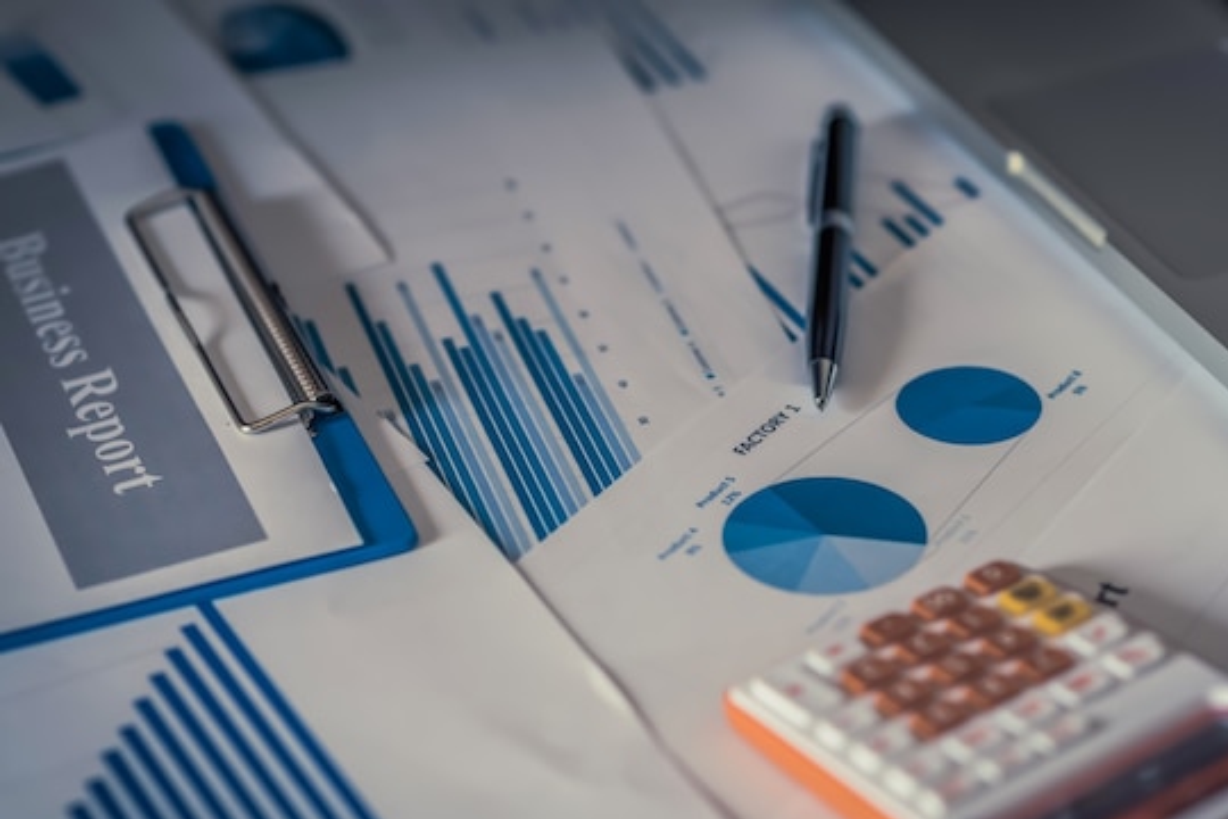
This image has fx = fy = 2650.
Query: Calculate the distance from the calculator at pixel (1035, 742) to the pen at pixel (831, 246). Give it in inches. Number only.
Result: 8.9
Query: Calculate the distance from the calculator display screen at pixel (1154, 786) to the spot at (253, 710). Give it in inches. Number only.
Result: 8.6
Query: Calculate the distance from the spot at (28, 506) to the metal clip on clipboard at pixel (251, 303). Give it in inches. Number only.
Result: 3.9
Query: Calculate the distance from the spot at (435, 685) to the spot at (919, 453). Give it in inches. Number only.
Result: 6.0
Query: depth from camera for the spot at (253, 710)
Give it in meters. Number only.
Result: 0.651
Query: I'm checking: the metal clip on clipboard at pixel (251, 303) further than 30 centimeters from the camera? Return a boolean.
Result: true
